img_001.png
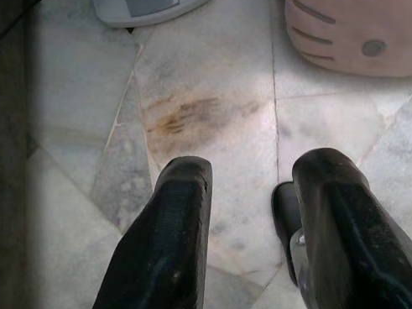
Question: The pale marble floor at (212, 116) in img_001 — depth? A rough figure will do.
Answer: Roughly 65 centimeters.

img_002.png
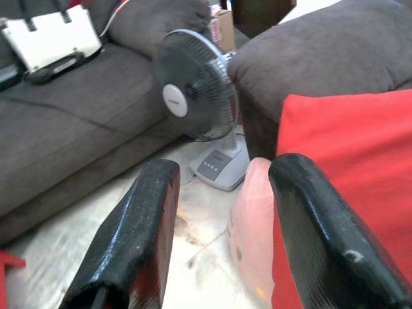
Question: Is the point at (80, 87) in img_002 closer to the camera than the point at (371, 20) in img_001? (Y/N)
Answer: N.

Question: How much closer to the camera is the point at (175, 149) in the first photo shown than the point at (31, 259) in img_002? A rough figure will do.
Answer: 24 centimeters.

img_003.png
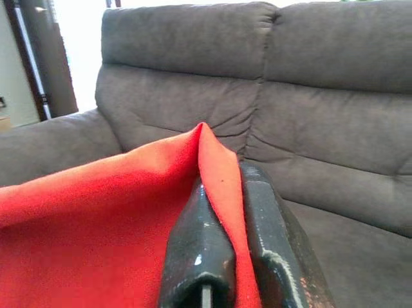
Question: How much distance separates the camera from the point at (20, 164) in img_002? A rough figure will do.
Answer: Roughly 78 centimeters.

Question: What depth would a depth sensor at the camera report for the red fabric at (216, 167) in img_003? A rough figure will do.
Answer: Roughly 7 centimeters.

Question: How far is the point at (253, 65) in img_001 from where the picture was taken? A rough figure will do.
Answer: Roughly 65 centimeters.

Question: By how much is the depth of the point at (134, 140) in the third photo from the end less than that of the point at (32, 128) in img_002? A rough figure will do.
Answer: 12 centimeters.

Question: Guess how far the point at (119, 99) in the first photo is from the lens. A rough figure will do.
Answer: Roughly 68 centimeters.

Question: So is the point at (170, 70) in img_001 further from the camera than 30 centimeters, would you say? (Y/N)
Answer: Y.

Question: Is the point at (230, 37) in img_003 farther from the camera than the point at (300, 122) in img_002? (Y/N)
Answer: Y.

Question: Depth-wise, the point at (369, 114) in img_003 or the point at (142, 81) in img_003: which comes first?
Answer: The point at (369, 114) in img_003.

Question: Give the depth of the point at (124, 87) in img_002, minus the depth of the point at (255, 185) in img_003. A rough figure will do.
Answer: 79 centimeters.

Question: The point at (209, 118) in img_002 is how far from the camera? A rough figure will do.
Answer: Roughly 75 centimeters.

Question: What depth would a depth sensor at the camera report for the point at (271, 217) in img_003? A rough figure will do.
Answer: Roughly 6 centimeters.

